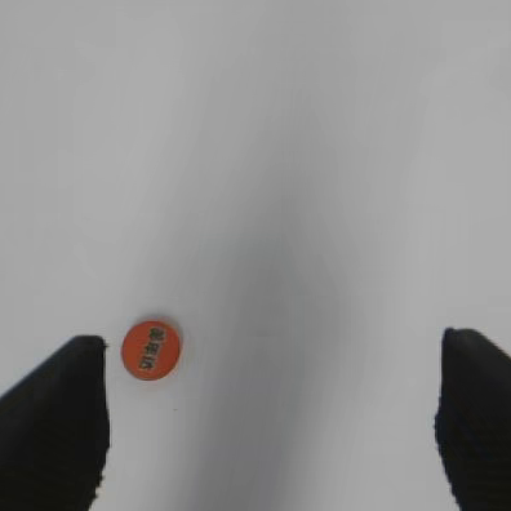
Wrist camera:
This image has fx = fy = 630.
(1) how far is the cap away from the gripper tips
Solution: 7.4 inches
